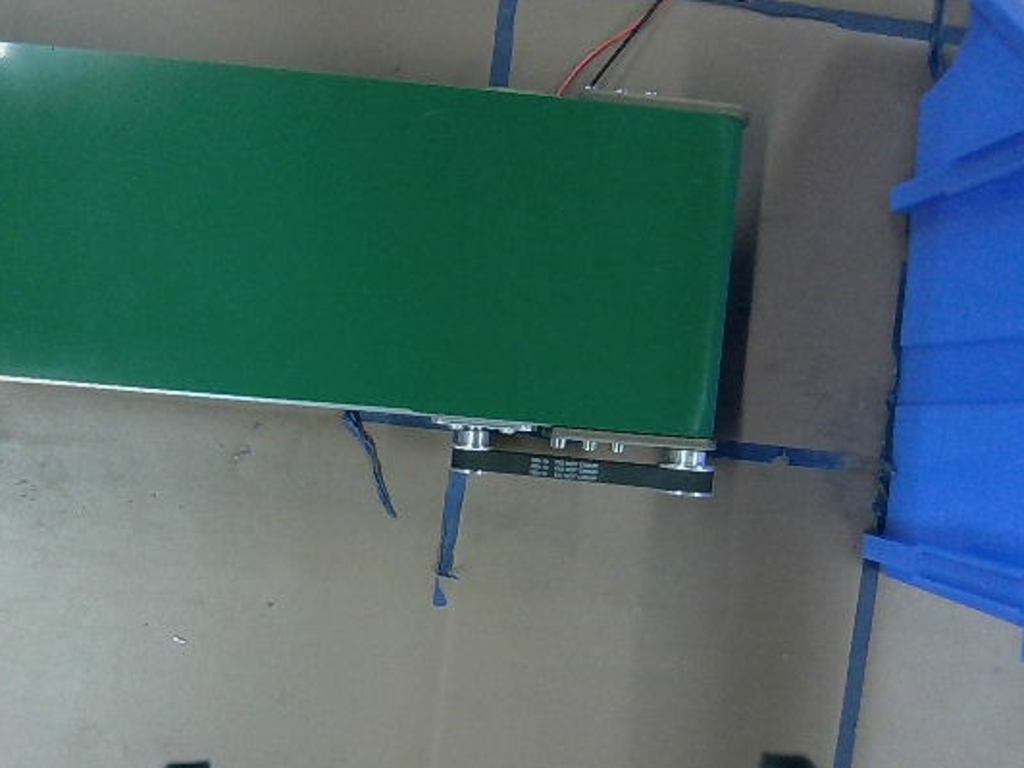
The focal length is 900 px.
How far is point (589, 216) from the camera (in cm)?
41.4
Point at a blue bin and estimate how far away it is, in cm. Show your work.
Pixel: (951, 541)
Endpoints: (946, 76), (946, 595)
Apparent size = 595 - 76 = 519 px
Actual size: about 26.3 cm
Distance = focal length * actual size / apparent size = 900 * 26.3 / 519 = 45.6 cm
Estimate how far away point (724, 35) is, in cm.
48.1
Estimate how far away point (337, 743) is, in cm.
49.3
